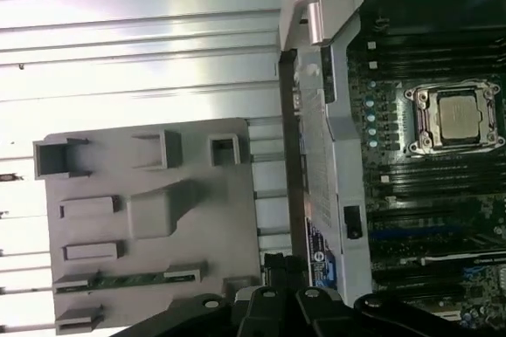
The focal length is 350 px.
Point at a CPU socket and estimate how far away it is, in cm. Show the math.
Pixel: (454, 113)
Opposite edges: (415, 120), (494, 115)
Apparent size = sqrt((494 - 415)^2 + (120 - 115)^2) = 79 px
True size: about 8.5 cm
Depth = focal length * true size / apparent size = 350 * 8.5 / 79 = 37.7 cm
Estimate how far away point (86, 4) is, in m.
0.377
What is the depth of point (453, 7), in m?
0.298
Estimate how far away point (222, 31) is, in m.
0.379
